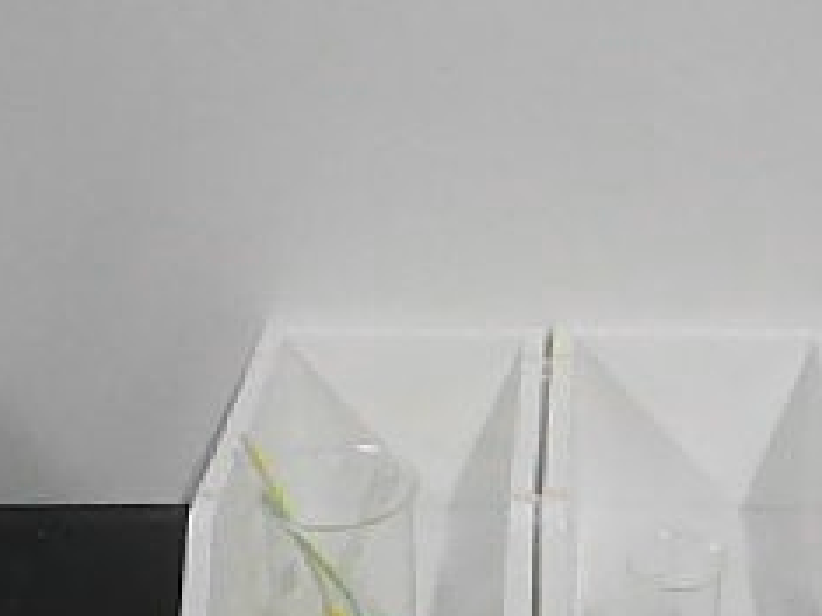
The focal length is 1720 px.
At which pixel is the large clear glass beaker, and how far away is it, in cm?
(330, 516), 95.8 cm
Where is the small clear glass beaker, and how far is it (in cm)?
(673, 568), 90.4 cm
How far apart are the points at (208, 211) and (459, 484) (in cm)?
20.6
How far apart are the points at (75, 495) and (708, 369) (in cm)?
36.9
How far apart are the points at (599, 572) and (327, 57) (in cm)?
30.5
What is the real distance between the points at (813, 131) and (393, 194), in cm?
22.2
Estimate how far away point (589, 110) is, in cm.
89.3
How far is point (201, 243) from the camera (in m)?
0.914
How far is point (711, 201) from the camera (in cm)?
90.6
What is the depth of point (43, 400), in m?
0.958
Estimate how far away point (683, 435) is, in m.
0.950
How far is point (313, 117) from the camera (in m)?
0.888
